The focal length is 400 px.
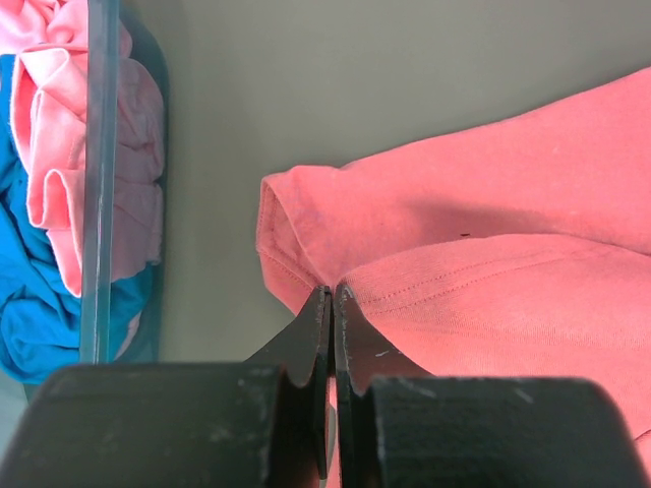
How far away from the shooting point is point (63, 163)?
0.646 ft

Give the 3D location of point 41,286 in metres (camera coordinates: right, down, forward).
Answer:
(-0.193, 0.028, 0.262)

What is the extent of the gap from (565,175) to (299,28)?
0.183 metres

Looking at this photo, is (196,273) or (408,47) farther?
(196,273)

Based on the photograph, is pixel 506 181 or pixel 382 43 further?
pixel 382 43

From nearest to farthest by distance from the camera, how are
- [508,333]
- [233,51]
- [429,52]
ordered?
[508,333]
[429,52]
[233,51]

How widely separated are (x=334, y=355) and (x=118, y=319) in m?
0.224

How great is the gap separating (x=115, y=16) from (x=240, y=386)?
0.809 ft

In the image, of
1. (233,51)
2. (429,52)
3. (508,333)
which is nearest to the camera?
(508,333)

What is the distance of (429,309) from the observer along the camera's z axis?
7.42 inches

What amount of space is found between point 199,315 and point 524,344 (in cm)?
20.6

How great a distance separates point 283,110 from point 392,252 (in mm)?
117

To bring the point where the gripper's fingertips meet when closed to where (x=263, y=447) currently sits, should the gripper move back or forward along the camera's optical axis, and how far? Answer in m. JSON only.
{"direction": "back", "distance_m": 0.116}

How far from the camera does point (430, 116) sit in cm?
23.2

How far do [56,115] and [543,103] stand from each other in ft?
0.835

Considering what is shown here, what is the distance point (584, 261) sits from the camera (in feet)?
0.642

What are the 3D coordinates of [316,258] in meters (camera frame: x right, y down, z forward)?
(-0.008, 0.008, 0.237)

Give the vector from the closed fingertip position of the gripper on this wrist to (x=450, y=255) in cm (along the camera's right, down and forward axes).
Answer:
(5.8, -1.4, 4.5)

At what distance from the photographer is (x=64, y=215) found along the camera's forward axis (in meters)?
0.199

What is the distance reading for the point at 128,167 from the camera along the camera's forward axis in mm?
238

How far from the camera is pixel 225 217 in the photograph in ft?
0.895

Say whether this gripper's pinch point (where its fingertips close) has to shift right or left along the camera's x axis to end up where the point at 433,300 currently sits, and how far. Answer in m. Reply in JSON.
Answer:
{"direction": "right", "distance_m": 0.048}

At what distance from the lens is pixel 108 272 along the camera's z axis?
0.206 metres

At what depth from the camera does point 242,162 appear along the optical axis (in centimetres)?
26.8

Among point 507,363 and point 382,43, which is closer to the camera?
point 507,363

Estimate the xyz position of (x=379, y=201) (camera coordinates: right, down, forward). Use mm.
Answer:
(28, -25, 228)

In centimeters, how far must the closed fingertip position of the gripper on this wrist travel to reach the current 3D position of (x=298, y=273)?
9.5
